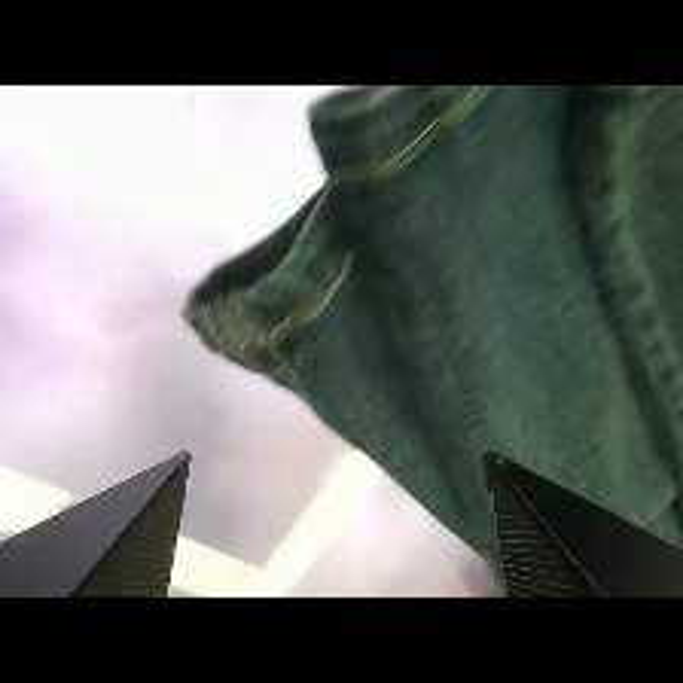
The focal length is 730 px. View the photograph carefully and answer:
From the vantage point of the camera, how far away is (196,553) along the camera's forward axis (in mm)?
243

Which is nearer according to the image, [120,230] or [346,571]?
[120,230]

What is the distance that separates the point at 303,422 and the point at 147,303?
0.072 metres

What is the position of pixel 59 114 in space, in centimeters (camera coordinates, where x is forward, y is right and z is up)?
(17.3, -6.1, 5.7)

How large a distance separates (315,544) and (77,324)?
12.9 cm

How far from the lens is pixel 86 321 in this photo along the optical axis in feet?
0.638

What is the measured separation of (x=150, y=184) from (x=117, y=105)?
2.1 centimetres

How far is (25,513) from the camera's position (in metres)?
0.204

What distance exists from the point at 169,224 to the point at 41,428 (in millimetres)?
65

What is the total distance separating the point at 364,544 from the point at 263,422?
0.077 metres

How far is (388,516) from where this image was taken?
286mm

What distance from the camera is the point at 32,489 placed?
0.664 ft

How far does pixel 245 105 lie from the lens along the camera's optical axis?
0.196m

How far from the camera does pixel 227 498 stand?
0.794 ft

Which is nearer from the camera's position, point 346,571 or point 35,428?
point 35,428

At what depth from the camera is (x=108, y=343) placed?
200 mm

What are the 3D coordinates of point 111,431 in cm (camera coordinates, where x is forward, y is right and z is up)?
(21.0, -5.9, -2.2)

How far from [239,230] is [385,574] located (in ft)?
0.525

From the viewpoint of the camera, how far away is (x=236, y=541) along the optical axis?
25.1 centimetres

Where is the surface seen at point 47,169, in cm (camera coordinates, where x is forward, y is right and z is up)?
(17.6, -6.5, 4.4)
